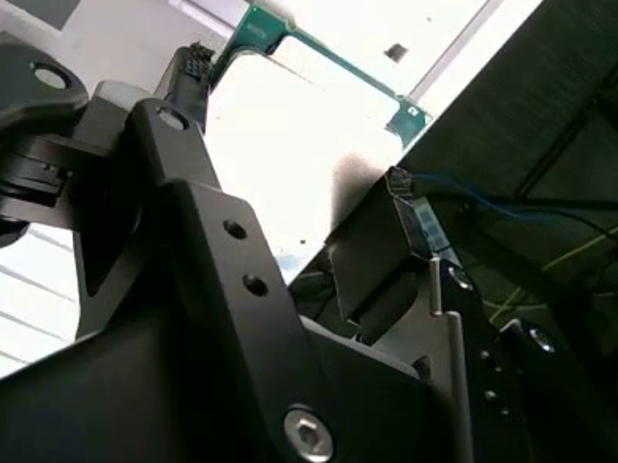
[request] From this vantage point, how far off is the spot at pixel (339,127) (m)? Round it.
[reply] 0.15 meters.
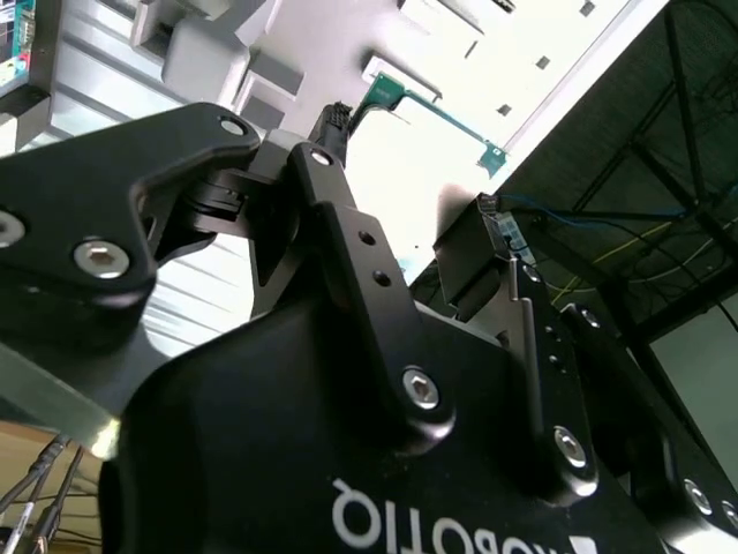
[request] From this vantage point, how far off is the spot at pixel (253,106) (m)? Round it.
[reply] 0.33 meters.
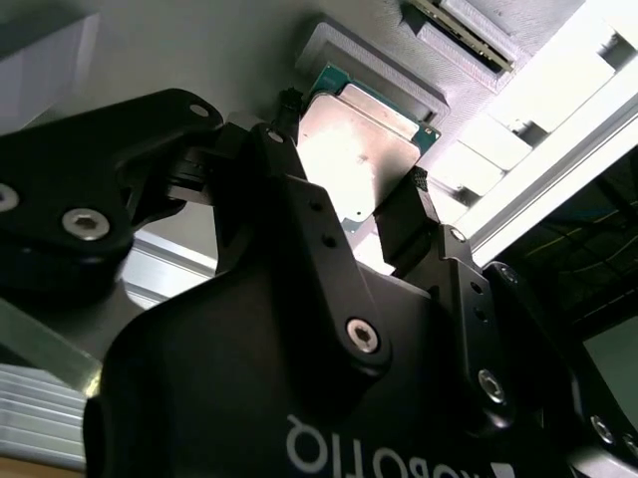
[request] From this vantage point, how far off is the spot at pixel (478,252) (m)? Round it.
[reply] 0.22 meters.
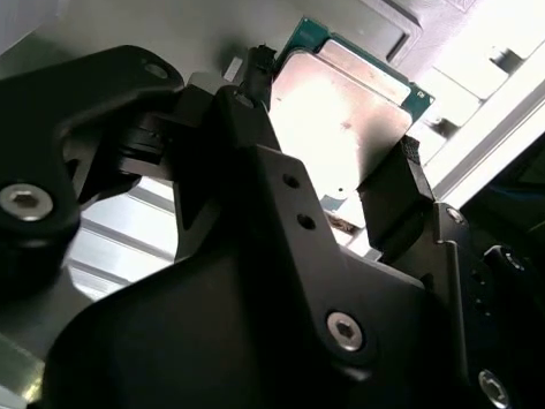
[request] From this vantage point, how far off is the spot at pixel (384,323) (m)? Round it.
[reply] 0.08 meters.
